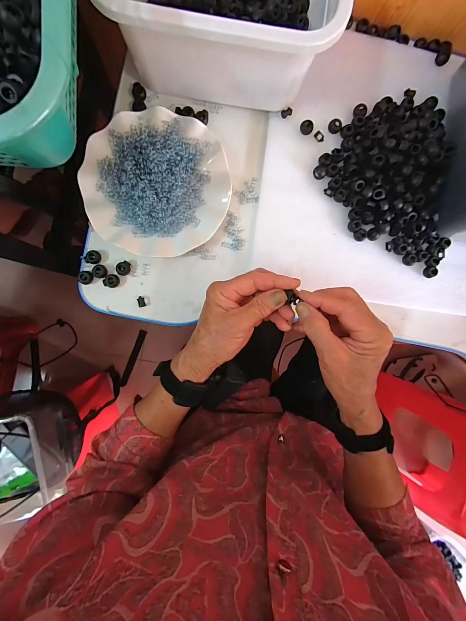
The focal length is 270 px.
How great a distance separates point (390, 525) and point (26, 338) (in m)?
1.068

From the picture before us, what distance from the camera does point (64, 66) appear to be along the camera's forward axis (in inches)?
6.64

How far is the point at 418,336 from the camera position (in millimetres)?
411

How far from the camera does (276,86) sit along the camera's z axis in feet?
1.108

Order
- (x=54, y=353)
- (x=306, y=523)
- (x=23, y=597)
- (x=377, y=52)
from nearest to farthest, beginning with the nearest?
(x=23, y=597) → (x=306, y=523) → (x=377, y=52) → (x=54, y=353)

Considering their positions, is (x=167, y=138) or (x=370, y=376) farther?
(x=167, y=138)

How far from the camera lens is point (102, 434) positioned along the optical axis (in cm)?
34.4

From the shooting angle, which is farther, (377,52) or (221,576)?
(377,52)

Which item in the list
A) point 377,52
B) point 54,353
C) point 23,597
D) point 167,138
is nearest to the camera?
point 23,597

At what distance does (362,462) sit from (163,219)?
377mm

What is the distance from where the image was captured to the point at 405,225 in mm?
375

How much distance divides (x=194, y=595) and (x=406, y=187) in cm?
47.3

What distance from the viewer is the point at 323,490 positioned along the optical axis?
0.323m

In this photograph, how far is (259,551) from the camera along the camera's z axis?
23.4 cm

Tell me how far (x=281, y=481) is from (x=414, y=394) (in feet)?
2.870

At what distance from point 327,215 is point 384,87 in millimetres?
204

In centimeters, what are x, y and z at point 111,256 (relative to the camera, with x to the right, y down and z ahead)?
(-16.3, -7.2, 36.1)

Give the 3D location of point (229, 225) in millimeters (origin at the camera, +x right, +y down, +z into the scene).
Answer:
(-4, -118, 373)

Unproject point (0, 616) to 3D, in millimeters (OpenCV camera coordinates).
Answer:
(-148, 195, 173)

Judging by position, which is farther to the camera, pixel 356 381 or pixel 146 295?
pixel 146 295

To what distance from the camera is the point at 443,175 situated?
1.182 feet

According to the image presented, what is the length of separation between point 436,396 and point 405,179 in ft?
2.954

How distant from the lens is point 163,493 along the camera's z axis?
263mm
